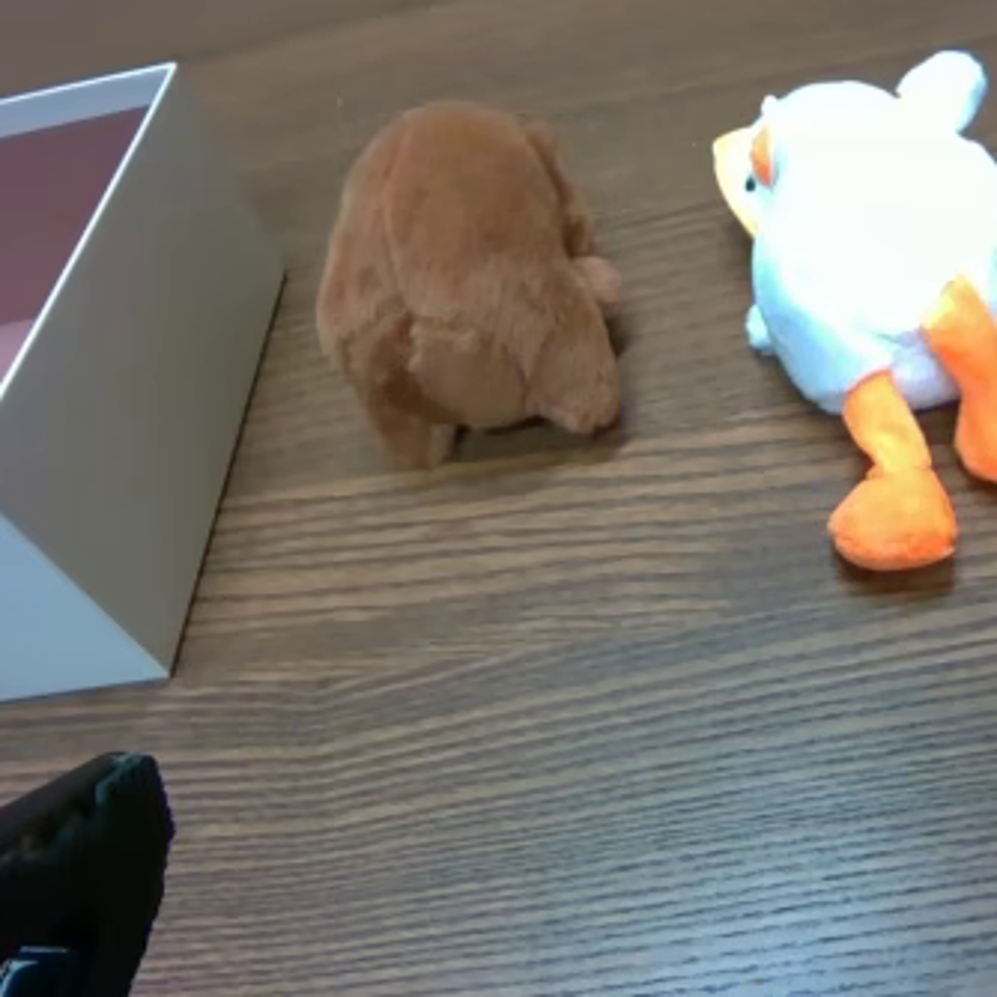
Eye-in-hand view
The left/right displacement of the brown plush at [464, 299] relative to the tool tip is 41 mm to the left.
The forward offset of the brown plush at [464, 299] from the gripper's fingertips along the approach axis is 184 mm.
